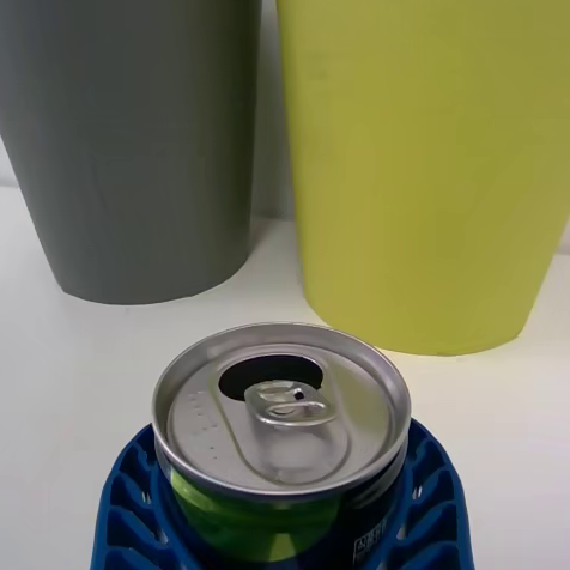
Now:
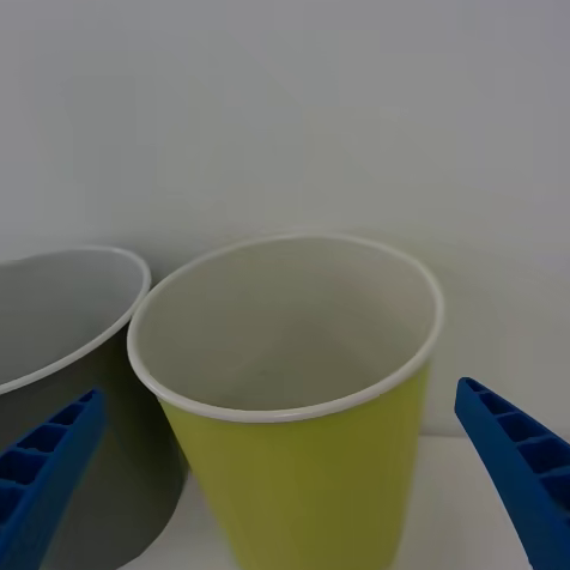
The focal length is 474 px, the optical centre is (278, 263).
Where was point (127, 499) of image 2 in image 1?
[193, 200]
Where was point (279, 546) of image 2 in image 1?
[400, 220]
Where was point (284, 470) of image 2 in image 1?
[463, 11]
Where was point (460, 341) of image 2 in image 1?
out of view
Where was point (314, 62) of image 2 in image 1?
out of view
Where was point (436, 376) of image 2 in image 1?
out of view
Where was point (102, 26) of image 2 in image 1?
out of view
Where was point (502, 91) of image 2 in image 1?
out of view
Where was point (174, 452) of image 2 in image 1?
[247, 196]
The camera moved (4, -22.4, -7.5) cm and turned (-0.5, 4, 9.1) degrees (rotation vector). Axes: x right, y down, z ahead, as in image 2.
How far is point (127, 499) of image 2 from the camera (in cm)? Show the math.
Same point in image 1: (193, 200)
Lens distortion: small
With the camera's turn undone = (193, 200) rotated by (0.5, -4, -9.1) degrees = (149, 212)
Disparity in y = 212 - 499 = -287 px
Pixels from centre = 212 - 263 = -51 px
Depth = (focal length * move down - pixels from centre * move ahead) / disparity = (474 * (-22.4) - (-51) * (-7.5)) / (-287) = (-10617.6 - 382.5) / (-287) = -11000.1 / (-287) = 38.3 cm
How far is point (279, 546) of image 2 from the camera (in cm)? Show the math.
Same point in image 1: (400, 220)
Lens distortion: small
With the camera's turn undone = (400, 220) rotated by (0.5, -4, -9.1) degrees = (357, 201)
Disparity in y = 201 - 546 = -345 px
Pixels from centre = 201 - 263 = -62 px
Depth = (focal length * move down - pixels from centre * move ahead) / disparity = (474 * (-22.4) - (-62) * (-7.5)) / (-345) = (-10617.6 - 465) / (-345) = -11082.6 / (-345) = 32.1 cm
